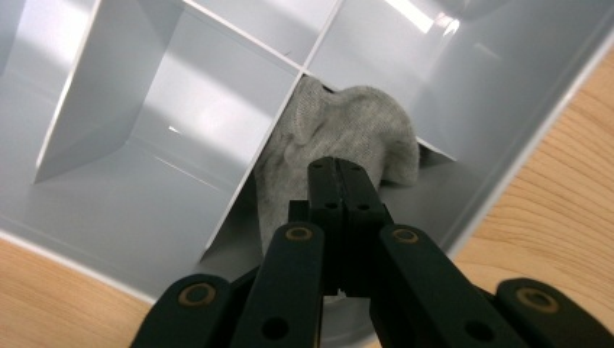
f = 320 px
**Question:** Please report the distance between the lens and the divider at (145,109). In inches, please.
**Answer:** 5.9 in

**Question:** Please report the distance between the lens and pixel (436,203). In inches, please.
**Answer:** 4.1 in

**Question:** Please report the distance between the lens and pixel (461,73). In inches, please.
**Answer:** 5.0 in

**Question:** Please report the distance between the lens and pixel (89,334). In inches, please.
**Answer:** 7.4 in

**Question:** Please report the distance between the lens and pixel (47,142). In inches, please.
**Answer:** 4.0 in

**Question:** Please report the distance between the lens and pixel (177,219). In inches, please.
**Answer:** 5.0 in

